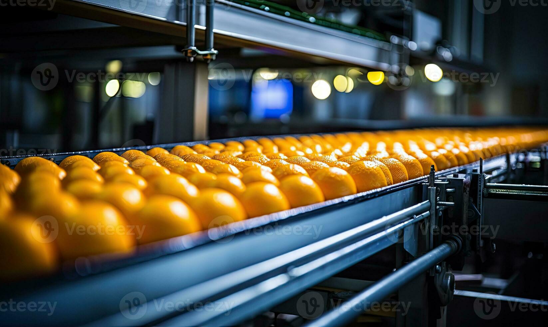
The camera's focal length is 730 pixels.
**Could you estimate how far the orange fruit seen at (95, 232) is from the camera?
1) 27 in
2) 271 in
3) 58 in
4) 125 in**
1) 27 in

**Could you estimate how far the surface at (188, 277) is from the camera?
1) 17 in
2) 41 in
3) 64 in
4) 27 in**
4) 27 in

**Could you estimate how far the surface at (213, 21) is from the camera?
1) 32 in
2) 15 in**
1) 32 in

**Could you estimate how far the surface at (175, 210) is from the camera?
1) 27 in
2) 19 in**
1) 27 in

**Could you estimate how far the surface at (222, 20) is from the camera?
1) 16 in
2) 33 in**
2) 33 in

